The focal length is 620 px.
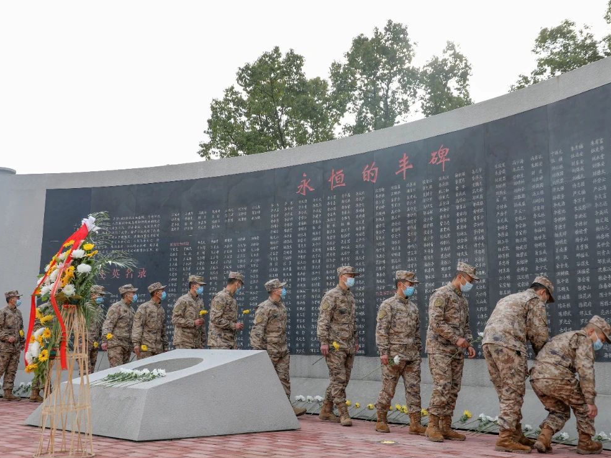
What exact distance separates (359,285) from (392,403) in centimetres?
174

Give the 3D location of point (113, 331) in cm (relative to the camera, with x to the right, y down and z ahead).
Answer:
(-327, 174, 1051)

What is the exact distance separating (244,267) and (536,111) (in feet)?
17.3

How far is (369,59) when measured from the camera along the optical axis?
21425mm

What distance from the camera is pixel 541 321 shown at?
5889 millimetres

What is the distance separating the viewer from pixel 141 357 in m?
10.3

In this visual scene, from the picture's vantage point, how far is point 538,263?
7.14 metres

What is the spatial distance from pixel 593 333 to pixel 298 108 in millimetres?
16769

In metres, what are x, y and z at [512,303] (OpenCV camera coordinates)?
(1.99, 0.72, 5.99)

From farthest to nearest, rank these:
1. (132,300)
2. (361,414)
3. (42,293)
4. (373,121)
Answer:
(373,121) → (132,300) → (361,414) → (42,293)

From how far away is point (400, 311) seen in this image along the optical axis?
713 cm

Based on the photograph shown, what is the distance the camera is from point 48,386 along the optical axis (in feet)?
16.6

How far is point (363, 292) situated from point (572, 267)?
10.1 feet

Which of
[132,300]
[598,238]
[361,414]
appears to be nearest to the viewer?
[598,238]

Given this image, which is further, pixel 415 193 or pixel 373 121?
pixel 373 121

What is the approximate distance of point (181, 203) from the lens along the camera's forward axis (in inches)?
453

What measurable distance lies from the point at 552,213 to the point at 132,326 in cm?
683

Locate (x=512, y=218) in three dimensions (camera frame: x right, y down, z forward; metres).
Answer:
(2.50, -0.13, 7.52)

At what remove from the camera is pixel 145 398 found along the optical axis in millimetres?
5739

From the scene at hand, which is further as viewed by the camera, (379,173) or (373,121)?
(373,121)

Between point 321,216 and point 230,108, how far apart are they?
13.6 meters

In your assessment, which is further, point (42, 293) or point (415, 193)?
point (415, 193)

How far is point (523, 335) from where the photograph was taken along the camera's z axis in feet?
19.4
